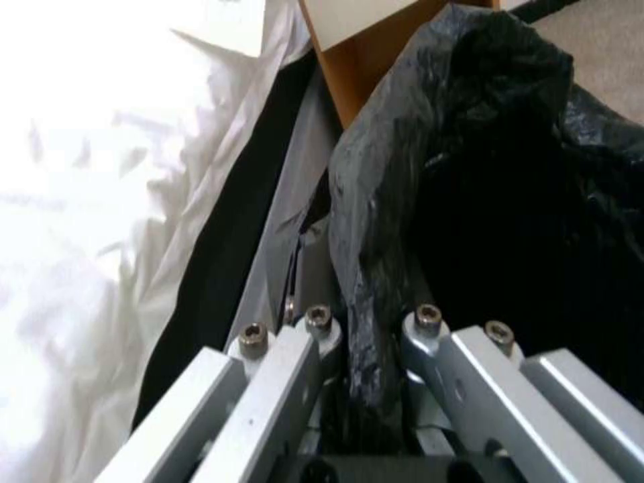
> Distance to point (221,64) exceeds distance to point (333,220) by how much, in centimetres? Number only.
36.8
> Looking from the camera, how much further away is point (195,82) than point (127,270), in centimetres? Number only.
11.7
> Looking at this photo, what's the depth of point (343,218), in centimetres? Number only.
11.3
